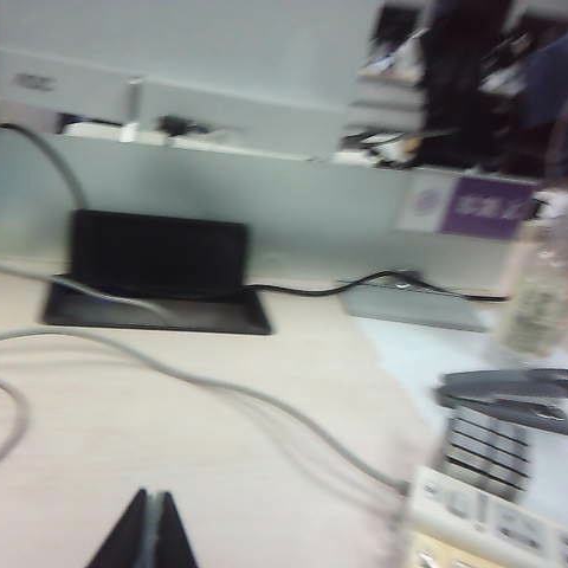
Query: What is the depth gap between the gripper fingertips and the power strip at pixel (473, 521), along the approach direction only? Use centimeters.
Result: Approximately 18 cm.
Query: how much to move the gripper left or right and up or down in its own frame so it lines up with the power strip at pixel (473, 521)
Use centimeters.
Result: Move 19 cm right and 24 cm down.
